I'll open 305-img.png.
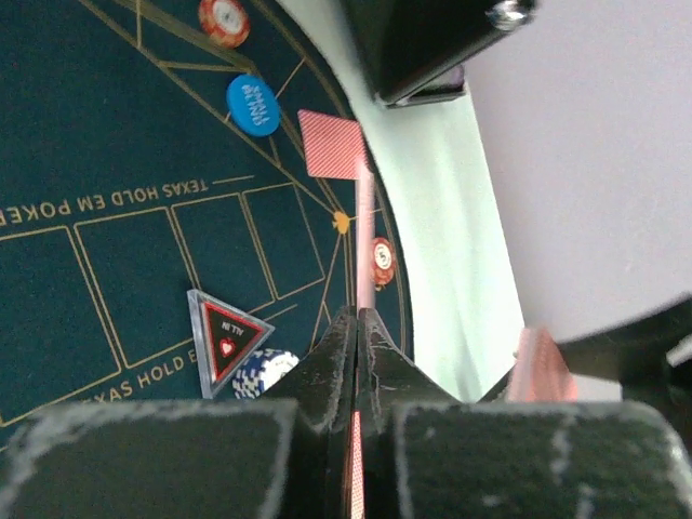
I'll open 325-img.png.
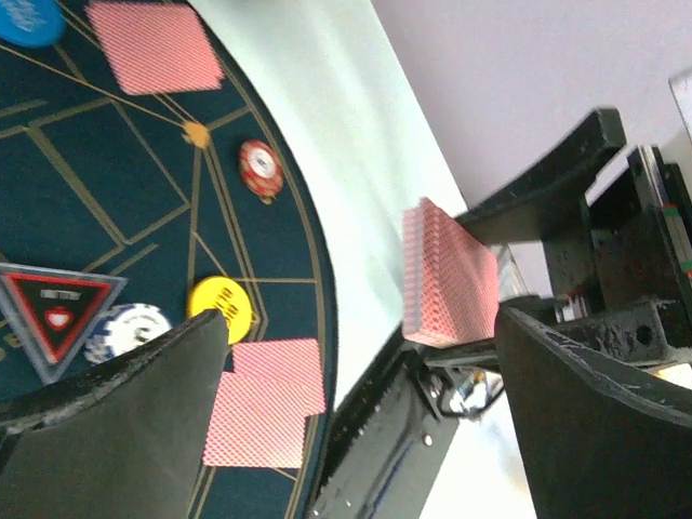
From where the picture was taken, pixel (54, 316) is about 26.0 cm away.
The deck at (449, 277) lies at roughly 22.6 cm from the camera.
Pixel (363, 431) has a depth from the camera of 43.6 cm.
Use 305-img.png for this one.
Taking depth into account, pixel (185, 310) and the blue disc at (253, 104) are 17.8 cm apart.
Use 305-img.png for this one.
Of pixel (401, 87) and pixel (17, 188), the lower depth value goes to pixel (17, 188).
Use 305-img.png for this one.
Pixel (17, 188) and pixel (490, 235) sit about 62.6 cm from each other.
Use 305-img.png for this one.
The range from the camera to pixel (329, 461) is 4.8 cm.
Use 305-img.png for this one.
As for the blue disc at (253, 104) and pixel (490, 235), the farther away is pixel (490, 235).
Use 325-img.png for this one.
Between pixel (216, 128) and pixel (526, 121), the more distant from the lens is pixel (526, 121).
